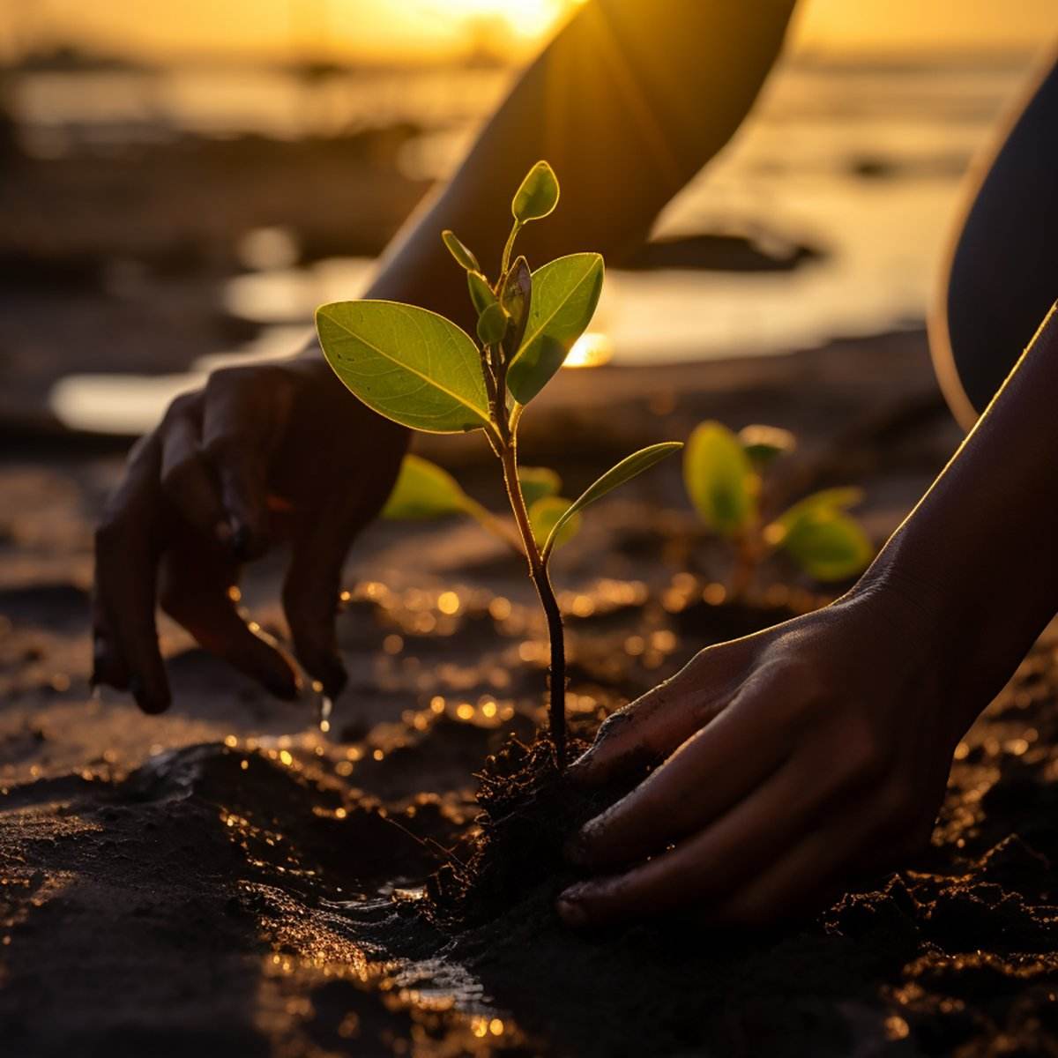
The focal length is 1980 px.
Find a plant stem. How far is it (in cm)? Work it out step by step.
Pixel: (545, 602)
Edges: (510, 437), (564, 767)
Span in pixels = √((564 - 510)² + (767 - 437)²) = 334 px
Actual span ≈ 11.5 cm
Depth = focal length × actual span / span in pixels = 1980 × 11.5 / 334 = 68.2 cm
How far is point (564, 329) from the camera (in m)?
0.657
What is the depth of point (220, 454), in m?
0.770
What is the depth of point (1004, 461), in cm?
65.4
